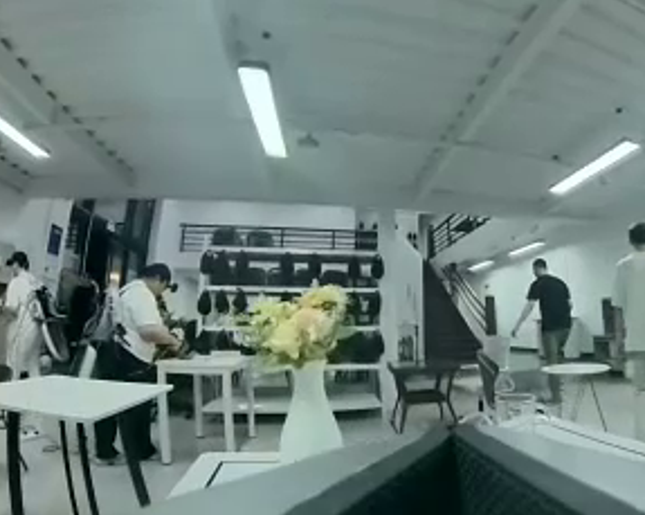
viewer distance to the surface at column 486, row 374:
215 centimeters
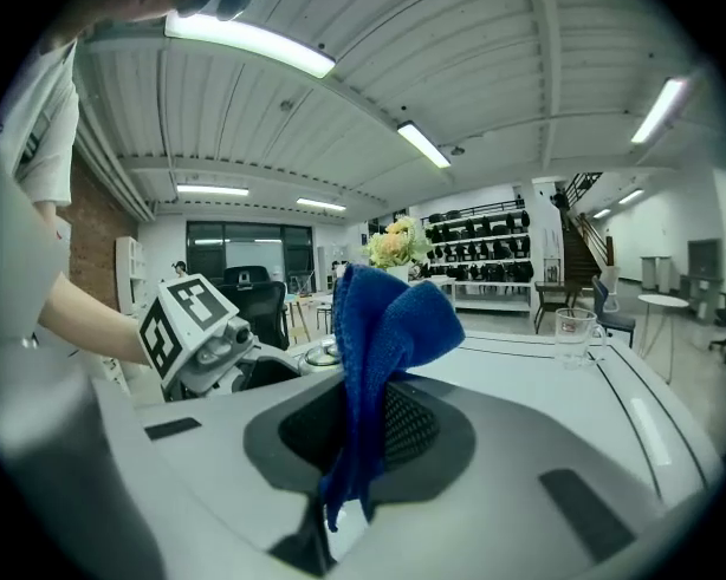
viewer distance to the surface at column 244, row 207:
357 centimeters
